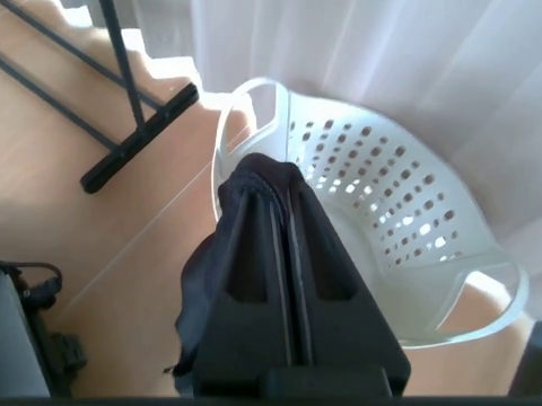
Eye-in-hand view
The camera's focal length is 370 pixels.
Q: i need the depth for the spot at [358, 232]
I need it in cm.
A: 84.0
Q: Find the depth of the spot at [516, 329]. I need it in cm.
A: 83.5
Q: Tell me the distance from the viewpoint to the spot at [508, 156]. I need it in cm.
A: 58.9
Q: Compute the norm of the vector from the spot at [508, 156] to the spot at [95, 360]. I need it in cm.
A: 81.8
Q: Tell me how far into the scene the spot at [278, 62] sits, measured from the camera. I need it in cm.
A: 73.4
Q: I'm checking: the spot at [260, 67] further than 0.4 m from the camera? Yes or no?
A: Yes
